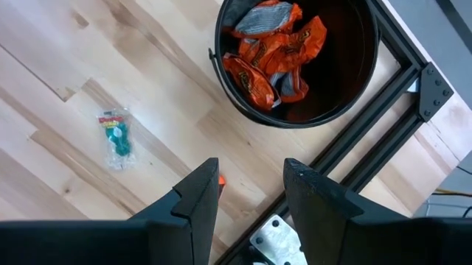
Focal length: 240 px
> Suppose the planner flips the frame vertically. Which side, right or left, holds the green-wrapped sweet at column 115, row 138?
Left.
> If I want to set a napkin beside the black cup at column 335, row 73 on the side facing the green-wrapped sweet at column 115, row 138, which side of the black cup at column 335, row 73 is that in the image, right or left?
Left.
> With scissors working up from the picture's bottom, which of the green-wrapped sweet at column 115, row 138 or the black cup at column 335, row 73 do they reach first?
The green-wrapped sweet.
